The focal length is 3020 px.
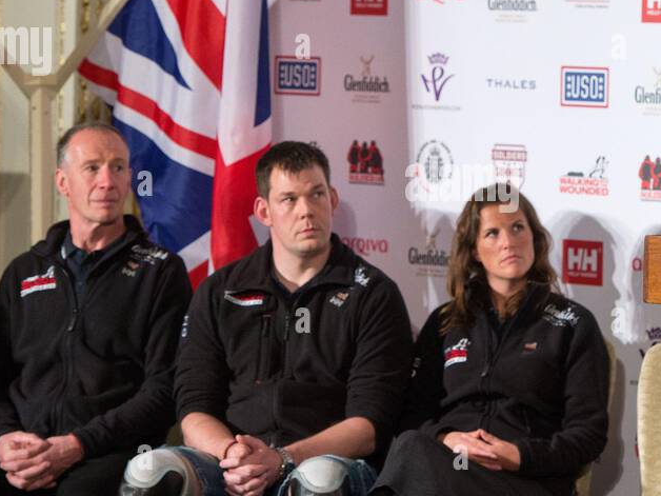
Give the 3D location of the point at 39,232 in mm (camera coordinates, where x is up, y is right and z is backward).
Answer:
(53, -980, -10240)

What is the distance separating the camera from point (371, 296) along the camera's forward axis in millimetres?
8863

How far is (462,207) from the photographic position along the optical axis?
1037 cm

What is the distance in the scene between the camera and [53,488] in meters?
8.59

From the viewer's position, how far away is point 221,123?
1017 centimetres

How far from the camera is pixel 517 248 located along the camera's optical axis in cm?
888

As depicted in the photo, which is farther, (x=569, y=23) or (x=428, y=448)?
(x=569, y=23)

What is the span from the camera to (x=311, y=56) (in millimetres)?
10870

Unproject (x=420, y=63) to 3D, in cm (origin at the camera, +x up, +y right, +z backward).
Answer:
(64, 31, -1055)

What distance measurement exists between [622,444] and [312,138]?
1.86m

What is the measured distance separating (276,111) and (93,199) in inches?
76.7

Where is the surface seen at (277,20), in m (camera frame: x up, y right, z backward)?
(0.82, -0.19, -10.96)

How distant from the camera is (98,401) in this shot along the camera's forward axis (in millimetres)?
8845

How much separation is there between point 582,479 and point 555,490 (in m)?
0.26

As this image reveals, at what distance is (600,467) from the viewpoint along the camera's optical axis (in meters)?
9.81

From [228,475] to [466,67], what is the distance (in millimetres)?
2635

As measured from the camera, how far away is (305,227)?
8.88 meters

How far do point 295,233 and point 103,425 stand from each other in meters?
0.81

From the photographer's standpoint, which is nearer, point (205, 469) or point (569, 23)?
point (205, 469)

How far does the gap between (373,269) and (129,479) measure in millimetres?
1302

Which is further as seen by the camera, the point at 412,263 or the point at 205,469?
the point at 412,263
